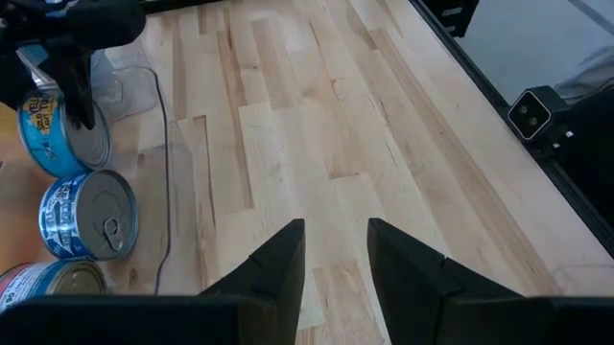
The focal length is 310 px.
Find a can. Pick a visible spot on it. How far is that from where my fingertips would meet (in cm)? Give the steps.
Where the fingertips would meet: pixel (338, 229), depth ≈ 11.0 cm
Can: pixel (88, 211), depth ≈ 25.5 cm
Ahead = object depth − fingertip depth = 25.5 − 11.0 = 14.5 cm
Right of the fingertips ≈ -19.3 cm
Down from the fingertips ≈ 1.1 cm
Straight-line distance = √(ahead² + right² + down²) = √(14.5² + (-19.3)² + 1.1²) = 24.2 cm
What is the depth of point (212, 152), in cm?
37.9
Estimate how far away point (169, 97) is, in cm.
43.6
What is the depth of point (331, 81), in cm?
43.5
